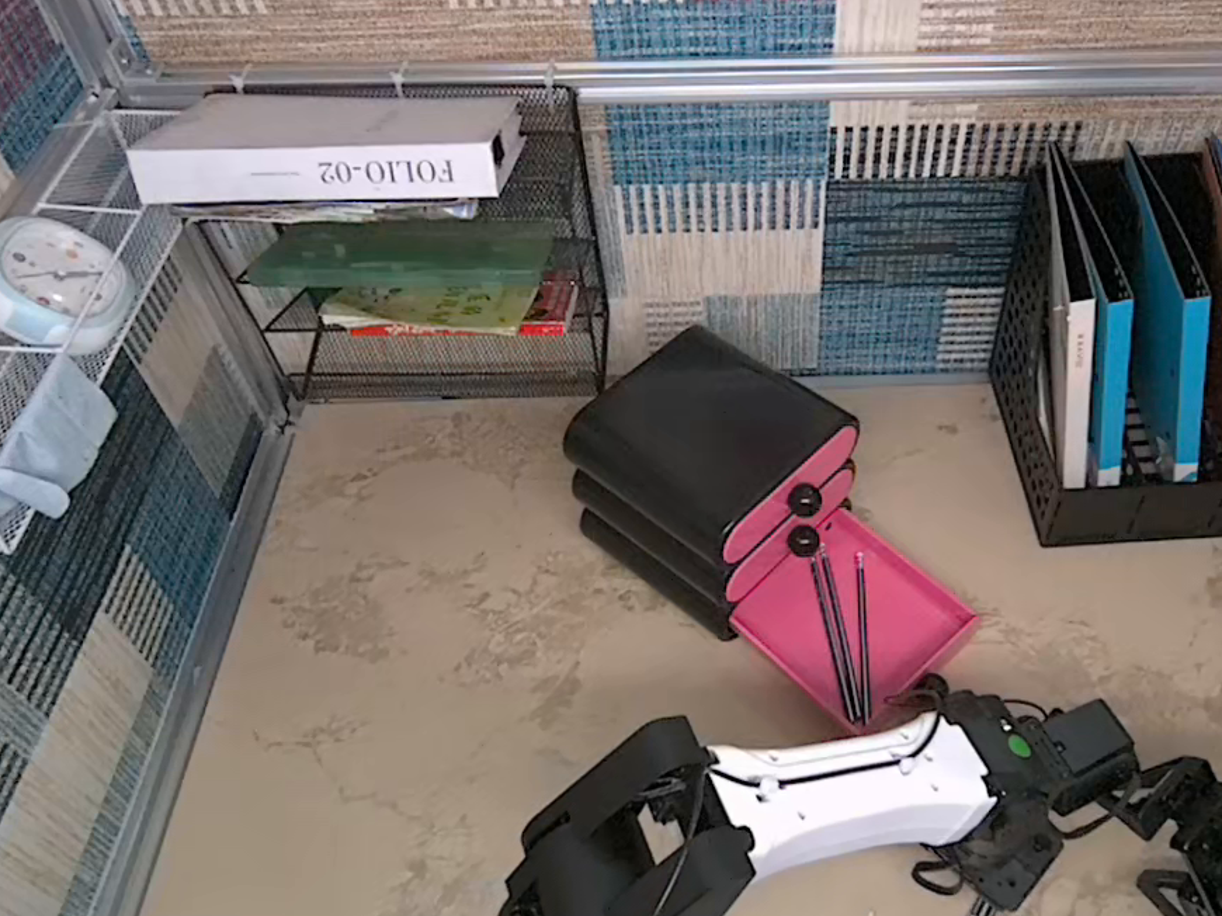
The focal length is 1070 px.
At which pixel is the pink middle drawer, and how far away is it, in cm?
(769, 552), 94.8 cm
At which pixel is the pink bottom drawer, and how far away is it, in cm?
(915, 617), 101.9 cm
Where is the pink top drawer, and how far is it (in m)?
(804, 481), 0.924 m
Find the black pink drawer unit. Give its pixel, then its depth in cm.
(739, 514), 88.5 cm
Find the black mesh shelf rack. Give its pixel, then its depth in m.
(500, 295), 1.043 m
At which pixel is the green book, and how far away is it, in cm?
(319, 260), 100.0 cm
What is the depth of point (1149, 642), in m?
1.016
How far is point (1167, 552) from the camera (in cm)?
108.1
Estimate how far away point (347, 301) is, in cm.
102.0
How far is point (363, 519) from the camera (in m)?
1.130
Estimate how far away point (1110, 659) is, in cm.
100.7
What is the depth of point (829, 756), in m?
0.587
